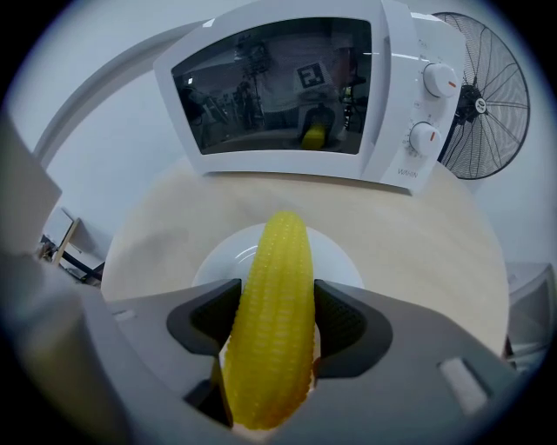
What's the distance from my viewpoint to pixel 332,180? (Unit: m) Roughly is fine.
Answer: I'd say 0.21 meters.
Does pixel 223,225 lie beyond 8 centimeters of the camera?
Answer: Yes.
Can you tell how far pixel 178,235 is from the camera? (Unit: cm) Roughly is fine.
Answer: It's about 16 centimeters away.
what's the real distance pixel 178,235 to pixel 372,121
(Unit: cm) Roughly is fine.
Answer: Estimated: 29 centimeters.
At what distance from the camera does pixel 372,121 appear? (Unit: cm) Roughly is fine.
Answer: 11 centimeters or so.
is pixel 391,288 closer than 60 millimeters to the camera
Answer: No.
